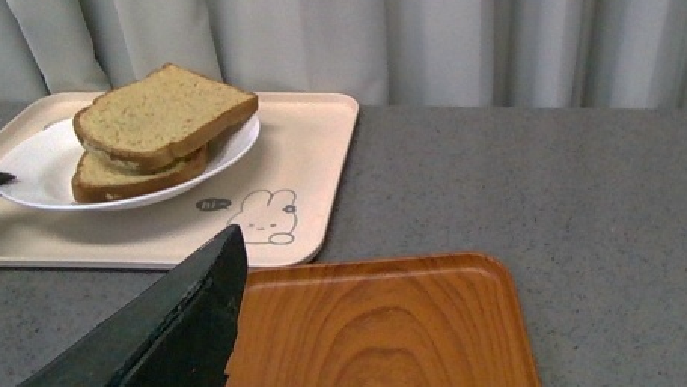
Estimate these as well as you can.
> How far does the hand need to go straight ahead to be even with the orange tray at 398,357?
Approx. 18.9 centimeters
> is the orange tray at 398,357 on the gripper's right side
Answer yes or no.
No
